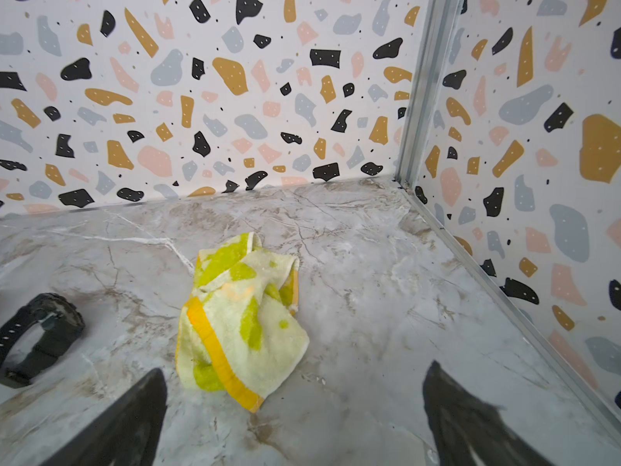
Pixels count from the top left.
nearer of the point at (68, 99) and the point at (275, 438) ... the point at (275, 438)
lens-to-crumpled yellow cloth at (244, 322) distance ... 23 cm
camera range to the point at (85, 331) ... 28 cm
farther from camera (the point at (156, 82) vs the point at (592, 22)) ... the point at (156, 82)
